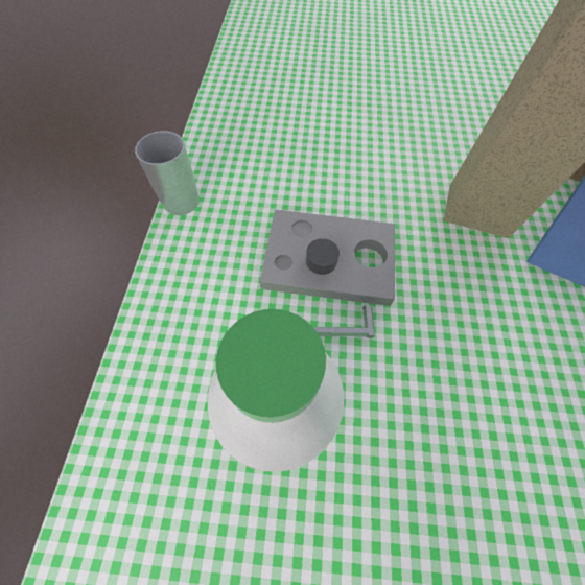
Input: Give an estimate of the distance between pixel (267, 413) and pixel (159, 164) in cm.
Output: 26 cm
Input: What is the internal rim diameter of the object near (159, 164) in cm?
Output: 4 cm
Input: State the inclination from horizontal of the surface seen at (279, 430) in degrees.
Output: 67 degrees
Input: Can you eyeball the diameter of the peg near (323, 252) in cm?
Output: 3 cm
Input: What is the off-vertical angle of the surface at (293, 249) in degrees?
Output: 90 degrees
